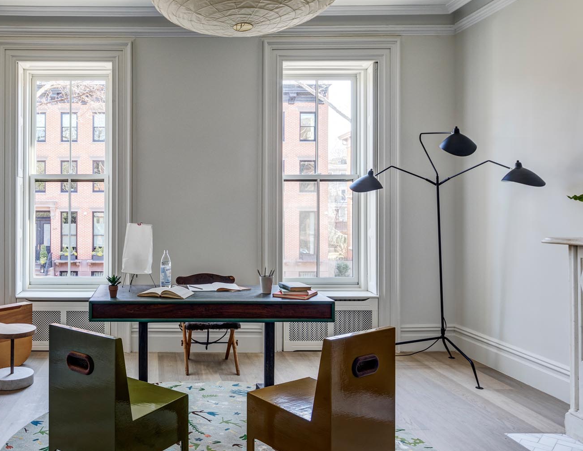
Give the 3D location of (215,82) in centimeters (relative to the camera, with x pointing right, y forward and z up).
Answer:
(-71, 467, 134)

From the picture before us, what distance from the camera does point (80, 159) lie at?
16.1 ft

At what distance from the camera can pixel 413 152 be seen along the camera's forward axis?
4.77 metres

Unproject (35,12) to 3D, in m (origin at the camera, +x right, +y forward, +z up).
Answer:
(-2.34, 4.52, 1.95)

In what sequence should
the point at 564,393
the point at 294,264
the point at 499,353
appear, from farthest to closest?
the point at 294,264 > the point at 499,353 > the point at 564,393

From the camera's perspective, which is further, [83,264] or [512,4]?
[83,264]

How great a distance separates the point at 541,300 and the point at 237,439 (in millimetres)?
2414

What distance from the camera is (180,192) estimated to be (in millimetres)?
4668

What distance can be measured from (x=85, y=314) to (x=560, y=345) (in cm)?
397

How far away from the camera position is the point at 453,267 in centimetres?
480

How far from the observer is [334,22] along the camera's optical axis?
15.4 feet

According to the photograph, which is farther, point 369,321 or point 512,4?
point 369,321

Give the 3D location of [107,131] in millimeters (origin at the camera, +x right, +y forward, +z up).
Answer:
(-1790, 4851, 916)

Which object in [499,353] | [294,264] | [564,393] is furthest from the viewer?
[294,264]

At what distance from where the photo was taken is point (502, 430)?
10.2ft

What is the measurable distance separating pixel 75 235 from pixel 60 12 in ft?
6.81

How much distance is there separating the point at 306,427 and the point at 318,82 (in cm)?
366

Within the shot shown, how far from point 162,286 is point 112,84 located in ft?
7.60

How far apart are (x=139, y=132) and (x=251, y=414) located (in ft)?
10.1

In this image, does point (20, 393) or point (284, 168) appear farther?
point (284, 168)

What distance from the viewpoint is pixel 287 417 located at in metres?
2.23

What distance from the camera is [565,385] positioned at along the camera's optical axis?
355 cm

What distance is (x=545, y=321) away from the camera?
3736mm
